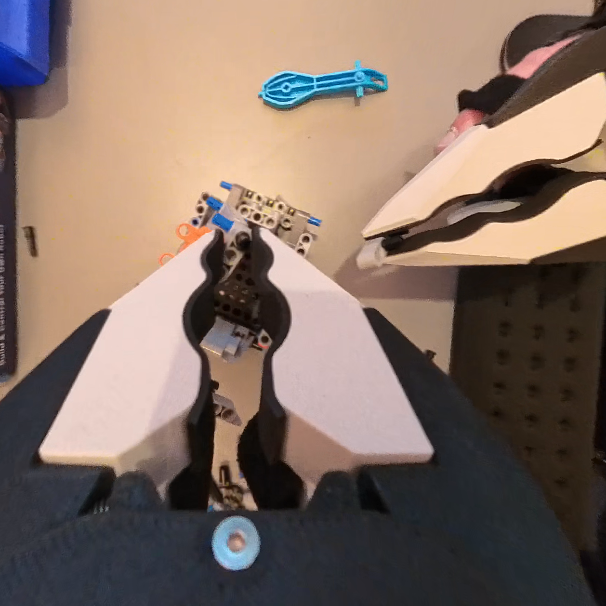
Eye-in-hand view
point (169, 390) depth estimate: 72 millimetres.
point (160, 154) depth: 285 millimetres.
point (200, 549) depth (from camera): 50 millimetres.
